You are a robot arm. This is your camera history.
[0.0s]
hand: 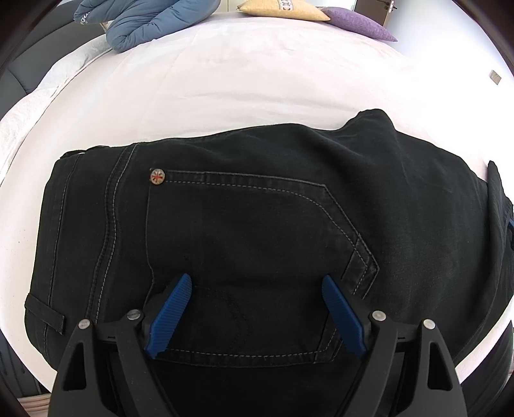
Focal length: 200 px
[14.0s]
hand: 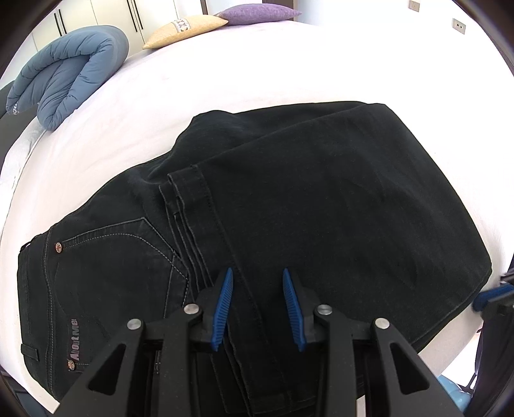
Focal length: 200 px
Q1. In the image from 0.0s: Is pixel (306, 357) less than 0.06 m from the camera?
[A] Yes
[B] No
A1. B

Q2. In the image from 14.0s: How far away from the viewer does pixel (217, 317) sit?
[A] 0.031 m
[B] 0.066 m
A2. B

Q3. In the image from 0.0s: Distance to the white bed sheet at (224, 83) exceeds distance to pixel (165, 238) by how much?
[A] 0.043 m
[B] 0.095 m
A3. B

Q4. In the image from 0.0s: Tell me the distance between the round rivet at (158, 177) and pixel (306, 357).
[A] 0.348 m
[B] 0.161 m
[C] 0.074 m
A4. B

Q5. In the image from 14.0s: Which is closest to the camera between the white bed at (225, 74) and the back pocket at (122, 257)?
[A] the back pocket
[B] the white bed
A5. A

